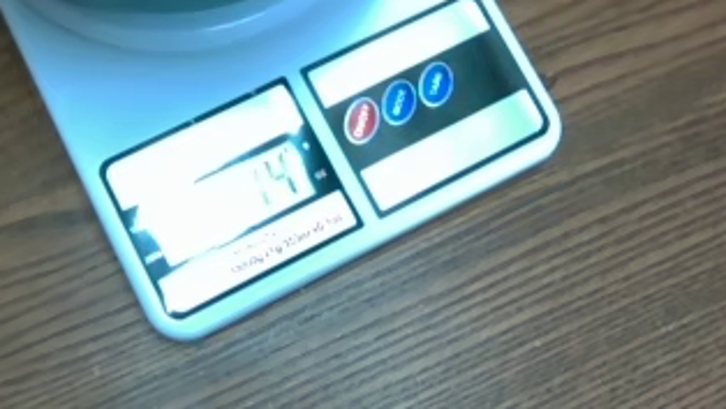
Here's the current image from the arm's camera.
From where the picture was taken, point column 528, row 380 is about 252 mm away.
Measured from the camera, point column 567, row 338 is 258 mm away.
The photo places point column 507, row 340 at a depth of 255 mm.
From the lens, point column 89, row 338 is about 236 mm away.
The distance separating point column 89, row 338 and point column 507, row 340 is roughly 137 mm.
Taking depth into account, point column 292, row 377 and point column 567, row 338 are 92 mm apart.
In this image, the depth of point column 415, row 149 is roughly 251 mm.
